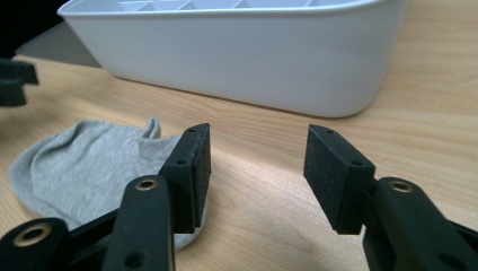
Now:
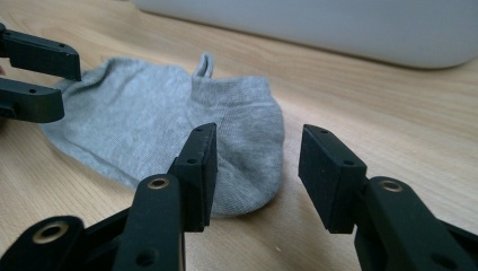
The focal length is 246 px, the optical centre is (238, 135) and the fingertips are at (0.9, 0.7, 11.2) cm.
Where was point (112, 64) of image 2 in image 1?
[80, 127]
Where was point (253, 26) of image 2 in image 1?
[201, 88]
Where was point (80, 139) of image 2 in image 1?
[47, 196]
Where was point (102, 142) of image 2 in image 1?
[65, 198]
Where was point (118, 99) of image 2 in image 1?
[84, 159]
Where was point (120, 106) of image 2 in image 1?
[84, 165]
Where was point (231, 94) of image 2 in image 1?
[165, 150]
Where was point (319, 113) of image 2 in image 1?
[248, 160]
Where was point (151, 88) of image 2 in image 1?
[112, 147]
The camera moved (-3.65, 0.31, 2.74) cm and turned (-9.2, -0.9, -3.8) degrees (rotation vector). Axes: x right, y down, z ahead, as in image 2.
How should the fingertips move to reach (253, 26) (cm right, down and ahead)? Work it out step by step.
Same point in image 1: (201, 88)
Lens distortion: small
With the camera's turn undone = (201, 88) rotated by (9.2, 0.9, 3.8) degrees = (208, 43)
Parallax in x = 208 - 253 = -45 px
Pixels from centre = 208 - 238 = -30 px
Depth = (focal length · move right - pixels from centre · move ahead) / parallax = (246 · (-3.65) - (-30) · 2.74) / (-45) = (-897.9 - (-82.2)) / (-45) = -815.7 / (-45) = 18.1 cm
Right of the camera = (x - centre x) · depth / focal length = (253 - 238) · 18.1 / 246 = 1.1 cm
Down from the camera = (y - centre y) · depth / focal length = (26 - 135) · 18.1 / 246 = -8.0 cm
Offset = (right, down, depth) - fingertips = (1.1, -8.0, 18.1) - (0.9, 0.7, 11.2) = (0.2, -8.7, 6.9) cm
Would closing now pinch that exact spot? no
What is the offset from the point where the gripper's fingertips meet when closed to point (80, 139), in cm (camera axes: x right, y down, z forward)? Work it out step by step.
Same point in image 1: (47, 196)
Lens distortion: small
With the camera's turn undone = (47, 196) rotated by (9.2, 0.9, 3.8) degrees = (55, 143)
Parallax in x = 55 - 80 = -25 px
Pixels from centre = 55 - 238 = -183 px
Depth = (focal length · move right - pixels from centre · move ahead) / parallax = (246 · (-3.65) - (-183) · 2.74) / (-25) = (-897.9 - (-501.42)) / (-25) = -396.48 / (-25) = 15.9 cm
Right of the camera = (x - centre x) · depth / focal length = (80 - 238) · 15.9 / 246 = -10.2 cm
Down from the camera = (y - centre y) · depth / focal length = (139 - 135) · 15.9 / 246 = 0.3 cm
Offset = (right, down, depth) - fingertips = (-10.2, 0.3, 15.9) - (0.9, 0.7, 11.2) = (-11.1, -0.4, 4.7) cm
Would closing now pinch that exact spot? no
